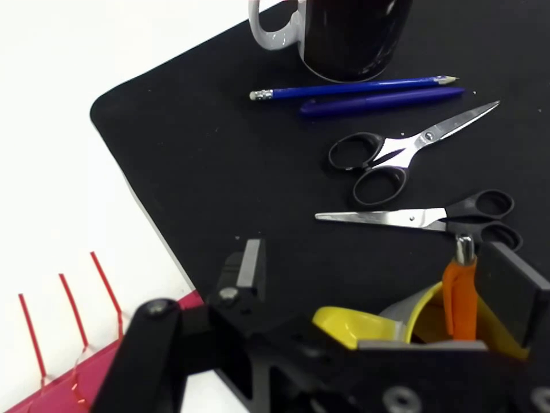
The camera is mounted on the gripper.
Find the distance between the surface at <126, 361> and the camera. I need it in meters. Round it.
The surface at <126, 361> sits about 0.09 m away.
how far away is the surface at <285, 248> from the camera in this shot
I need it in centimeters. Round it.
Somewhere near 28 cm.
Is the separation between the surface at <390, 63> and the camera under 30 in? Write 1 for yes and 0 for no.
1
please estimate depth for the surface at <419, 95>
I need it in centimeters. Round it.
Roughly 32 cm from the viewpoint.
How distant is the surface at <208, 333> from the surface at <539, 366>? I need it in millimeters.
roughly 80 mm
